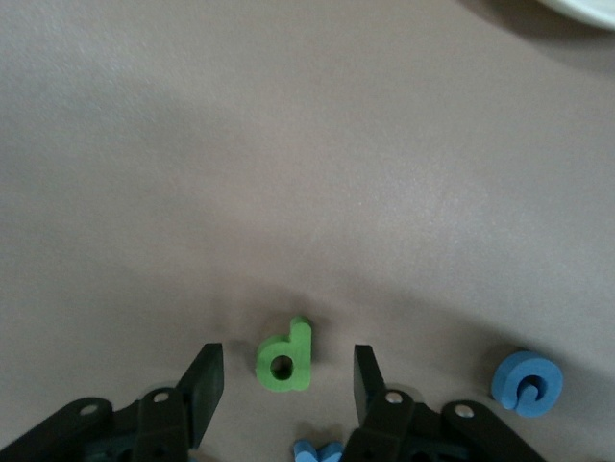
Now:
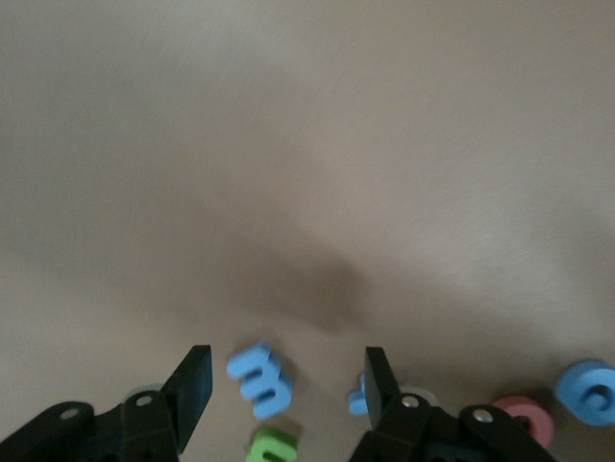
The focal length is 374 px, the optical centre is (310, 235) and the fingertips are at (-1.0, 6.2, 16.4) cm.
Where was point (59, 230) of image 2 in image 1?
out of view
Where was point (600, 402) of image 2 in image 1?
[534, 393]
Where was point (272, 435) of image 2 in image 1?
out of view
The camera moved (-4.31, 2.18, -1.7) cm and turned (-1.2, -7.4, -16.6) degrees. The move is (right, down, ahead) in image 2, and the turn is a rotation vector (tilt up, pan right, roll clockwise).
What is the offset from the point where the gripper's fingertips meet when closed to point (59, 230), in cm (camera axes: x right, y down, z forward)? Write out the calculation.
Match in image 1: out of view, so can't triangulate
Depth ~ 19.2 cm
Right of the camera ~ -13.1 cm
Down from the camera ~ -0.2 cm
From the fingertips = (right, down, depth) - fingertips = (-13.1, -0.2, 19.2) - (-1.0, 6.2, 16.4) = (-12.1, -6.4, 2.8) cm
Would the fingertips close on that exact spot? no
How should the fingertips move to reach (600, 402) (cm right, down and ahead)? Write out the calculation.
Match in image 1: (534, 393)
Lens distortion: small
With the camera's turn undone = (534, 393) rotated by (1.2, 7.4, 16.6) degrees = (542, 465)
Shift in y = 465 - 402 = 63 px
Pixels from centre = 465 - 235 = 230 px
Depth = (focal length * move down - pixels from centre * move ahead) / shift = (374 * 2.18 - 230 * (-1.7)) / 63 = (815.32 - (-391)) / 63 = 1206.32 / 63 = 19.1 cm
Right of the camera ~ 14.9 cm
Down from the camera ~ 8.7 cm
From the fingertips = (right, down, depth) - fingertips = (14.9, 8.7, 19.1) - (-1.0, 6.2, 16.4) = (15.9, 2.5, 2.7) cm
Would the fingertips close on that exact spot? no
